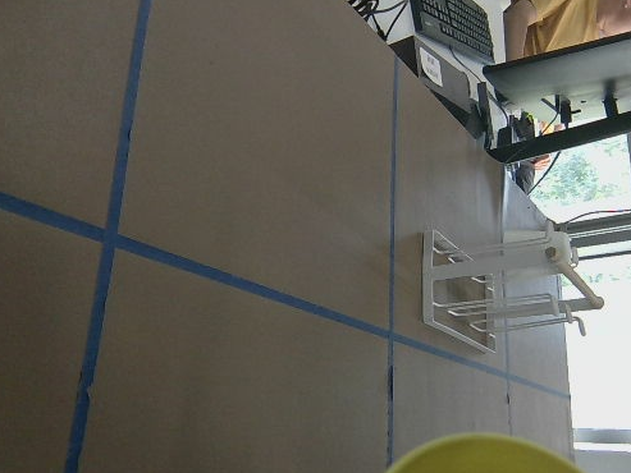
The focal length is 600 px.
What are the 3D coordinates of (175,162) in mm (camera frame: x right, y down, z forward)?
(-110, -58, 473)

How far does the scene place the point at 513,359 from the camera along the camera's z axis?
1.047 meters

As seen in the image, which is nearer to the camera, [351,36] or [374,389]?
[374,389]

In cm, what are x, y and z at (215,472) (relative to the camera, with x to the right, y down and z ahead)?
(-7.7, 18.2, 45.3)

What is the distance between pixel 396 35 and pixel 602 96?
0.427m

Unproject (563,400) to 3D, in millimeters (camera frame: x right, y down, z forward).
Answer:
(531, 352, 1263)

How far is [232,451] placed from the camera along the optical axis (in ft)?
1.547

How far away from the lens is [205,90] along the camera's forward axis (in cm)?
51.5

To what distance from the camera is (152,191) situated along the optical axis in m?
0.450

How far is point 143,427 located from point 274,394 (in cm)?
14.2

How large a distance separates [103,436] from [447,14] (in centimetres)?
117.9

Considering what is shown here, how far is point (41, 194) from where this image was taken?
377mm

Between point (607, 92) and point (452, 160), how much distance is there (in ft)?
1.371

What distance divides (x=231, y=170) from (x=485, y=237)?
2.055 feet

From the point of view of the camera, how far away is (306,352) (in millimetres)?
571

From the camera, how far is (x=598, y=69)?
3.409 ft

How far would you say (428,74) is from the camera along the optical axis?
3.374ft

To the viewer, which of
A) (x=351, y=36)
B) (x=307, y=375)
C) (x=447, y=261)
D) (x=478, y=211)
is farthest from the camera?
(x=478, y=211)

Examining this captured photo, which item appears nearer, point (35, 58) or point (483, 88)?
point (35, 58)

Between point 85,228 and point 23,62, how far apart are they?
4.40 inches

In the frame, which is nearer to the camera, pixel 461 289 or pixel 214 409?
pixel 214 409

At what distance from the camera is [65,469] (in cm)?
35.8

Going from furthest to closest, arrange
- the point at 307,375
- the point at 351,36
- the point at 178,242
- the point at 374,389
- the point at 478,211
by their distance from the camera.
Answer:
the point at 478,211 → the point at 351,36 → the point at 374,389 → the point at 307,375 → the point at 178,242
